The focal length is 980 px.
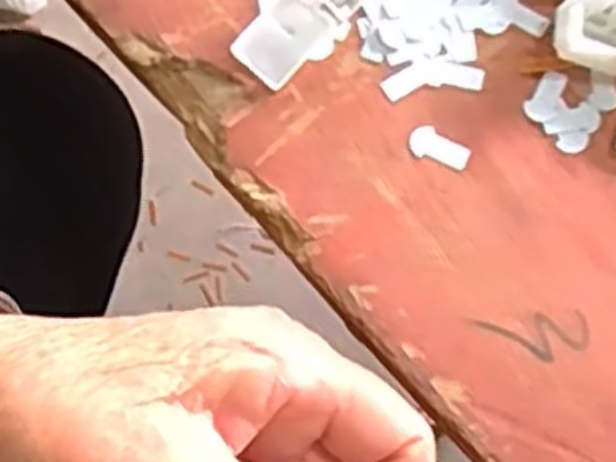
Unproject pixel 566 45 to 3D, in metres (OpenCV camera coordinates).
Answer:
(0.074, -0.053, 0.300)

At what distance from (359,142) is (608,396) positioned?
3.97 inches

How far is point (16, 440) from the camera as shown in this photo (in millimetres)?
193

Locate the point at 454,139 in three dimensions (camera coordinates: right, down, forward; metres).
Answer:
(0.043, -0.027, 0.301)

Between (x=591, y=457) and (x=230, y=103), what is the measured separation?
5.68 inches

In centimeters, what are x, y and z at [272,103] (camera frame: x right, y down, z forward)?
(-1.1, -3.8, 29.8)

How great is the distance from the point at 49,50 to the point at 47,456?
279 mm

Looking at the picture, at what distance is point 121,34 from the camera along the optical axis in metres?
0.299

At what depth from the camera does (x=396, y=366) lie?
0.282 meters

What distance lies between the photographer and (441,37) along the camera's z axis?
0.309 meters

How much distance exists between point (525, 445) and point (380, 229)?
0.238 ft

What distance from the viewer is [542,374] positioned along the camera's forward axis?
0.935ft

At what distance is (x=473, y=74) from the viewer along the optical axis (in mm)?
307

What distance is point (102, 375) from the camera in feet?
0.664

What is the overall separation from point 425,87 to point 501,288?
2.55 inches

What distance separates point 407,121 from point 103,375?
0.138 m

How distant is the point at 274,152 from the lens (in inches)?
11.57

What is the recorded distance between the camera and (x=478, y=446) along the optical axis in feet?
0.910
